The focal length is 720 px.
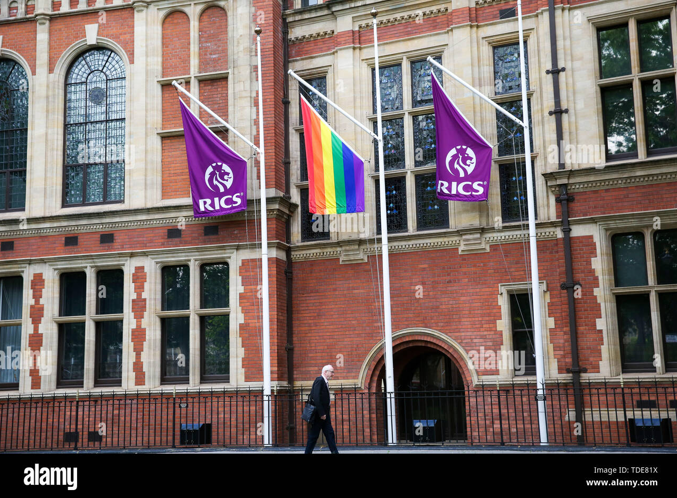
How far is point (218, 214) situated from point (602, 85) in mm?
9539

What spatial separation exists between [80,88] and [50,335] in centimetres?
693

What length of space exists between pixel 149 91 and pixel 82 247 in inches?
180

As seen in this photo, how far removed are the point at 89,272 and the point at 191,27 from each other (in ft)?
23.3

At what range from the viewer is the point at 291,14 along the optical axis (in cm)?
1961

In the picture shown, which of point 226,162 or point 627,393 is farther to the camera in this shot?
point 226,162

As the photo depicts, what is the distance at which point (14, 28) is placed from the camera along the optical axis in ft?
68.2

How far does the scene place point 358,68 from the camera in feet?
61.9

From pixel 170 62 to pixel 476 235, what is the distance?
31.2ft

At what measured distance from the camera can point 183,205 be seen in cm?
1853

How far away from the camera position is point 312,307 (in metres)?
18.4

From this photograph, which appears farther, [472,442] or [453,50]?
[453,50]

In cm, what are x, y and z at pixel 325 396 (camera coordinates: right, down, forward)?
(-23, 258, 1257)

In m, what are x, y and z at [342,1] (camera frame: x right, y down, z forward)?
(0.12, -6.53, 18.98)

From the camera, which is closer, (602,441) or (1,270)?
(602,441)

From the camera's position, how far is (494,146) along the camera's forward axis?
17.3 m

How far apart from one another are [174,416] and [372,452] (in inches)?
214

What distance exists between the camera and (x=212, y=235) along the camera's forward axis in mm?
18525

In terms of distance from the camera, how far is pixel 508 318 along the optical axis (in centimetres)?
1651

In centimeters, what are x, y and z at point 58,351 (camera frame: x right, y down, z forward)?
(-744, 272, 1915)

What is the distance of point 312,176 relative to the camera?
16.8m
